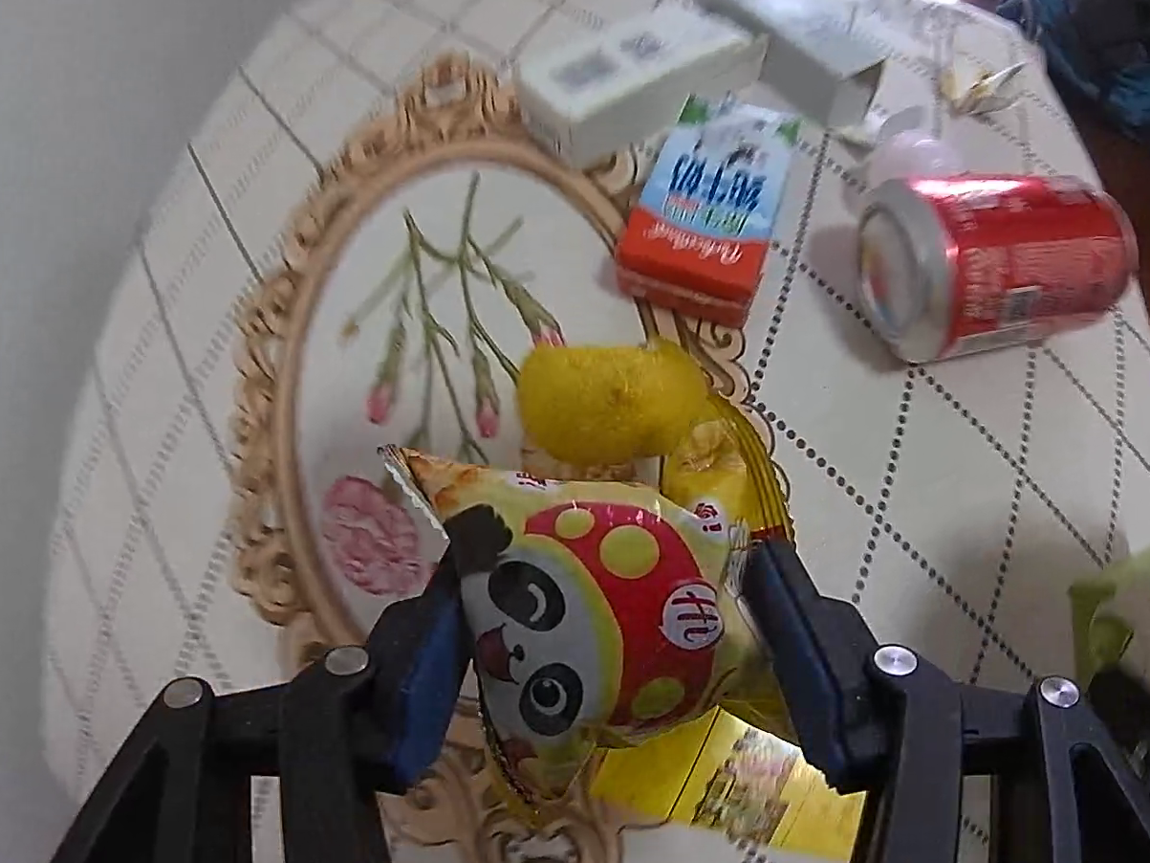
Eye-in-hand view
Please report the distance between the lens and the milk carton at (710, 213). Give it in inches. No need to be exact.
8 inches
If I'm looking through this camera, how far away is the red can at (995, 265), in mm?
157 millimeters
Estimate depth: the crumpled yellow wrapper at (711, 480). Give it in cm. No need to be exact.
18 centimeters
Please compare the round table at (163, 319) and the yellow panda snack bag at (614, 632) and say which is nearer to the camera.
the yellow panda snack bag
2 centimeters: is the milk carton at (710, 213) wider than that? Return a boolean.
true
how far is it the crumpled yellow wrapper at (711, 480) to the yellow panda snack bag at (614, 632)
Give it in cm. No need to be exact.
10 centimeters
